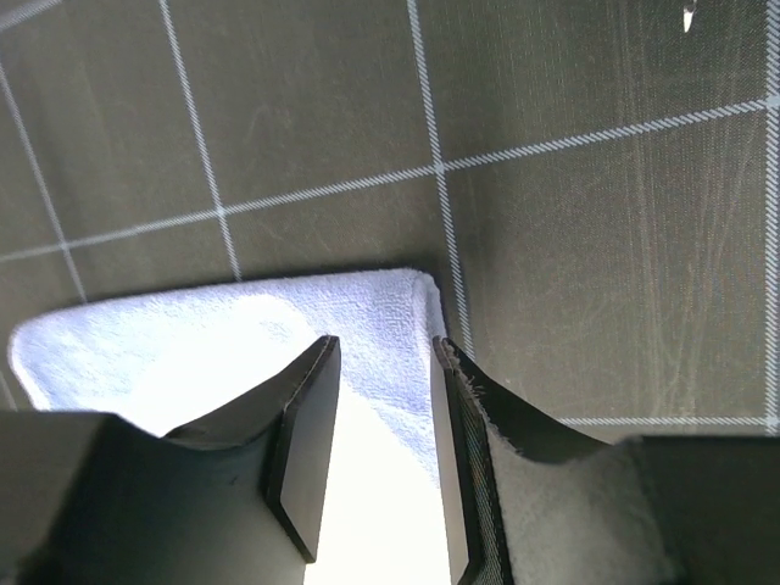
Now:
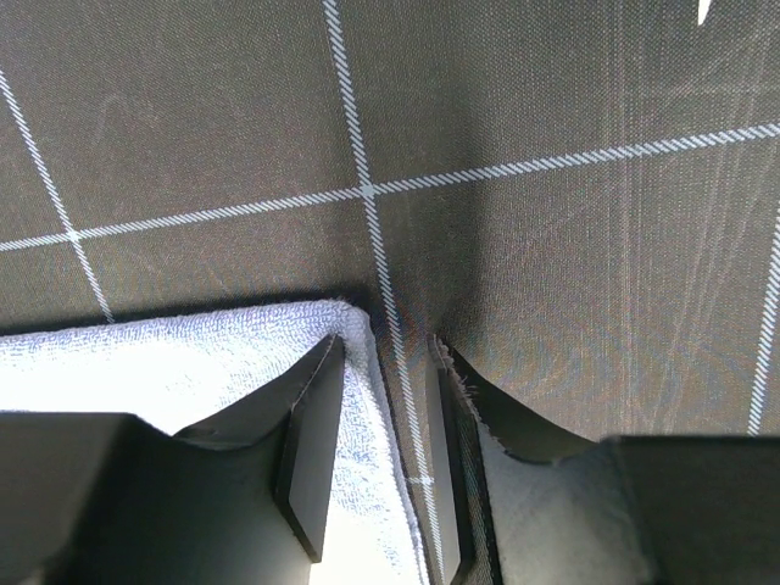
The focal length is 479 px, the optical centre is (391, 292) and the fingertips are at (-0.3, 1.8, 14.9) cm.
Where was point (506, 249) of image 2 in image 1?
[546, 210]
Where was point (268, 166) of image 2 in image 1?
[366, 152]
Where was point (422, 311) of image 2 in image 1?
[479, 264]
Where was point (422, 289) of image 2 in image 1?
[479, 246]
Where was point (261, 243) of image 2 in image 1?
[357, 213]
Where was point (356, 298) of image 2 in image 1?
[425, 260]
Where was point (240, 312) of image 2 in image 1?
[331, 278]
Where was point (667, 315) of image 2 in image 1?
[682, 262]
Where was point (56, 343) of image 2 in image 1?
[197, 298]
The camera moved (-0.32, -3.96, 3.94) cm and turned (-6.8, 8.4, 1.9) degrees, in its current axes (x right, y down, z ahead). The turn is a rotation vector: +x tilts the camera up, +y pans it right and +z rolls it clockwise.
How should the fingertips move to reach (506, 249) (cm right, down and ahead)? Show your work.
In image 1: (546, 210)
Lens distortion: small
Corrected for the turn = (546, 210) rotated by (6.8, -8.4, -1.9) degrees = (471, 150)
Parallax in y = 150 − 249 = -99 px
Pixels from centre = 150 − 292 = -142 px
Depth = (focal length × move down − pixels from centre × move ahead) / parallax = (479 × (-3.96) − (-142) × 3.94) / (-99) = (-1896.84 − (-559.48)) / (-99) = -1337.36 / (-99) = 13.5 cm
Right of the camera = (x − centre x) × depth / focal length = (506 − 391) × 13.5 / 479 = 3.2 cm
Down from the camera = (y − centre y) × depth / focal length = (249 − 292) × 13.5 / 479 = -1.2 cm
Offset = (right, down, depth) − fingertips = (3.2, -1.2, 13.5) − (-0.3, 1.8, 14.9) = (3.5, -3.0, -1.4) cm
Between the fingers? no
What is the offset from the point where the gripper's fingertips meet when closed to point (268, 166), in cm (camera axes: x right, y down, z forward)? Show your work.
In image 1: (366, 152)
Lens distortion: small
Corrected for the turn = (366, 152) rotated by (6.8, -8.4, -1.9) degrees = (286, 86)
Parallax in y = 86 − 166 = -80 px
Pixels from centre = 86 − 292 = -206 px
Depth = (focal length × move down − pixels from centre × move ahead) / parallax = (479 × (-3.96) − (-206) × 3.94) / (-80) = (-1896.84 − (-811.64)) / (-80) = -1085.2 / (-80) = 13.6 cm
Right of the camera = (x − centre x) × depth / focal length = (268 − 391) × 13.6 / 479 = -3.5 cm
Down from the camera = (y − centre y) × depth / focal length = (166 − 292) × 13.6 / 479 = -3.6 cm
Offset = (right, down, depth) − fingertips = (-3.5, -3.6, 13.6) − (-0.3, 1.8, 14.9) = (-3.2, -5.4, -1.3) cm
Between the fingers? no
